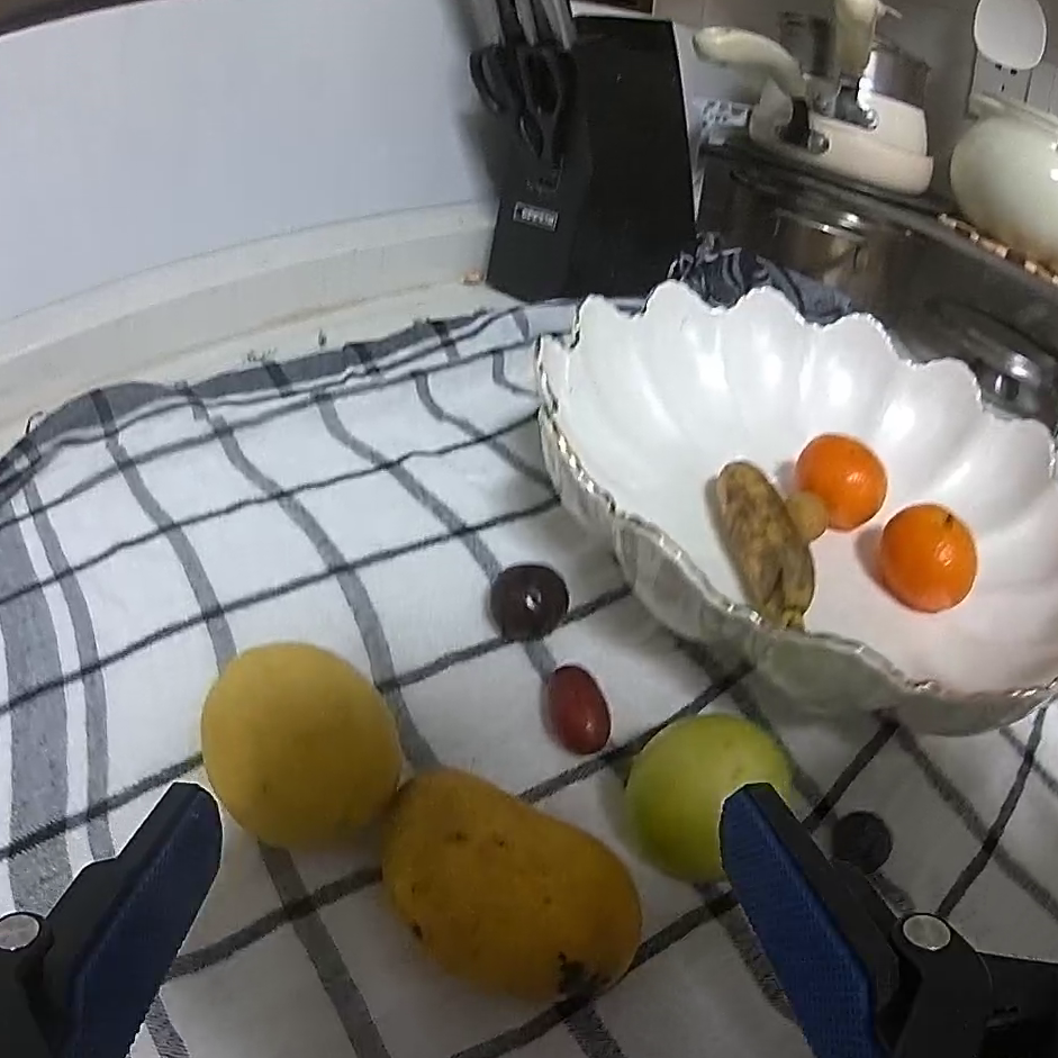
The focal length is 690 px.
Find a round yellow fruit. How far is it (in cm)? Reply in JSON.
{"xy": [301, 741], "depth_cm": 16.7}
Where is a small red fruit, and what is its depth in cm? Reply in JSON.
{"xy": [577, 707], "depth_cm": 21.4}
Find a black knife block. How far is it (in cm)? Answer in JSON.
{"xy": [591, 165], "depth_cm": 39.1}
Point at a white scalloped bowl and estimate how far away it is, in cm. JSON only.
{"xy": [659, 390], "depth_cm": 33.7}
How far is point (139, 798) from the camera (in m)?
0.199
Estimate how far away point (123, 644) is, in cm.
24.4
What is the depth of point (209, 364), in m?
0.405
